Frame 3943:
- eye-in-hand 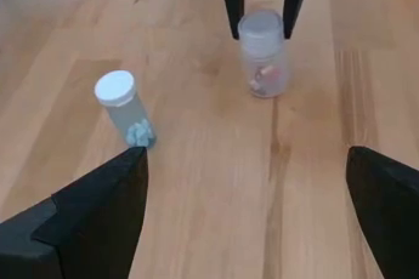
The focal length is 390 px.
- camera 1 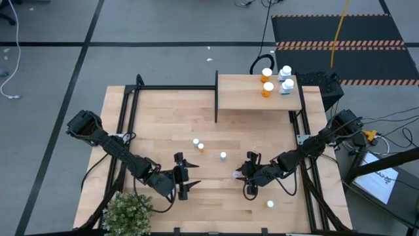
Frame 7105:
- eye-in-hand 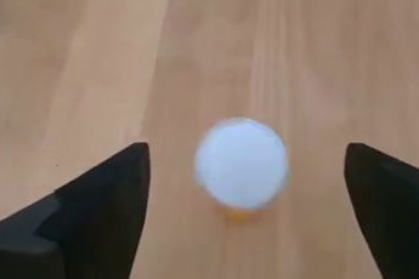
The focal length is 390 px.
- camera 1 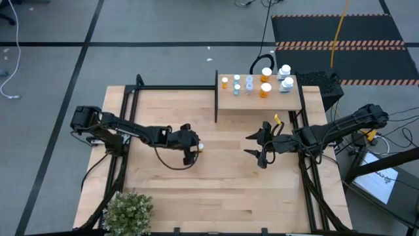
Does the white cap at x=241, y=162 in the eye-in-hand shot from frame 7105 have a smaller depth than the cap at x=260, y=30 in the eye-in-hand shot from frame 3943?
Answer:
Yes.
